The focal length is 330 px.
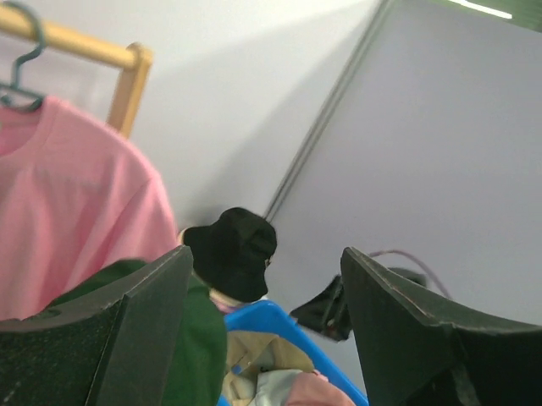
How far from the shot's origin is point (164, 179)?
0.762 meters

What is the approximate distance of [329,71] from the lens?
0.909 m

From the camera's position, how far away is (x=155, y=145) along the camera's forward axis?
0.691m

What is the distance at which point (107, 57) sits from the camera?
417 millimetres

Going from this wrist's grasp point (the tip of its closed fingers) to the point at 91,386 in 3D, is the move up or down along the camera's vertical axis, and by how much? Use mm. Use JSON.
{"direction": "down", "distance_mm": 18}

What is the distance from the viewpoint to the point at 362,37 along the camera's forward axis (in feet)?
2.998

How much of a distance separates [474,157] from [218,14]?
2.101ft

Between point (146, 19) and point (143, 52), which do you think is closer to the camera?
point (143, 52)

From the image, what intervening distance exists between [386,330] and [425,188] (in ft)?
2.708

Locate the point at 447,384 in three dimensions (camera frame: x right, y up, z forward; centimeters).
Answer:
(3.3, -3.4, 6.2)

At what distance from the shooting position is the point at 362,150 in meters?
0.933

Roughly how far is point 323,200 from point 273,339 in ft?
1.442

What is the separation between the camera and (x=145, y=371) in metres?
0.092

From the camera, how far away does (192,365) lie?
0.249m

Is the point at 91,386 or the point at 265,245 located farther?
the point at 265,245

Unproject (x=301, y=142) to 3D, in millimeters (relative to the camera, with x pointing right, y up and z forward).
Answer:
(89, 203, 1031)

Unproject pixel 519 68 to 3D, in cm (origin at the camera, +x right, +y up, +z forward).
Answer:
(53.5, 30.1, 70.6)

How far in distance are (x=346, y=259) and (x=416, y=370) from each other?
0.211 ft

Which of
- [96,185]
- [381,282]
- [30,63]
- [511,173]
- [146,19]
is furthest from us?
[511,173]

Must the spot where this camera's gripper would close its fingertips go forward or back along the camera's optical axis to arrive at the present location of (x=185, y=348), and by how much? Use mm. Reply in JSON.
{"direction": "forward", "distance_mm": 101}

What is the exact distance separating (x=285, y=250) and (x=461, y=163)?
578 millimetres

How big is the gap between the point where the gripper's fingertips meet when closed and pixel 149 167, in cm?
30.0

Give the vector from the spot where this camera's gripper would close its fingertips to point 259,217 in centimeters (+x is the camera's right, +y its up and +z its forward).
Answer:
(-3.2, -0.8, 69.8)

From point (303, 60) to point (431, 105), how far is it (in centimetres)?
33.9

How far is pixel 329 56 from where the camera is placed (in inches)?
34.48

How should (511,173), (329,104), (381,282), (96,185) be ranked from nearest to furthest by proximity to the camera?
(381,282) < (96,185) < (511,173) < (329,104)
